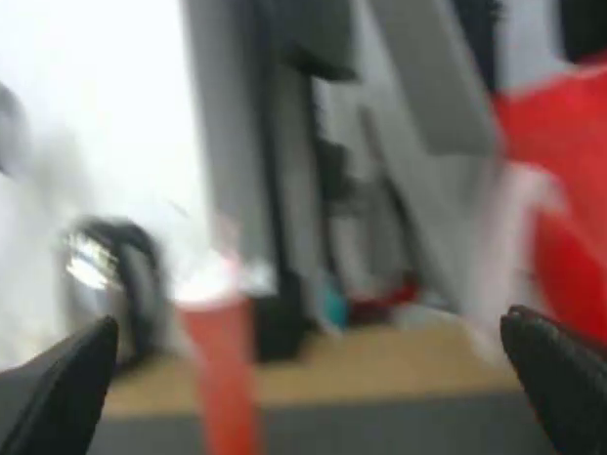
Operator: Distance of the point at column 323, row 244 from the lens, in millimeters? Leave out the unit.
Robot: 1566
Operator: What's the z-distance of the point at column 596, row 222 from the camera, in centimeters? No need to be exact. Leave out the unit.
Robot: 30
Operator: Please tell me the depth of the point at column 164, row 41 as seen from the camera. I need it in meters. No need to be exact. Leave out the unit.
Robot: 0.91
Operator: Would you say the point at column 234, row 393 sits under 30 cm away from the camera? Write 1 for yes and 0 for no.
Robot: 0
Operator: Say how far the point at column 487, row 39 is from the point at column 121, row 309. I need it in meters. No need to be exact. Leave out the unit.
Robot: 1.60
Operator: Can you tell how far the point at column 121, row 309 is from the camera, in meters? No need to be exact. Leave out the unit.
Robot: 0.89
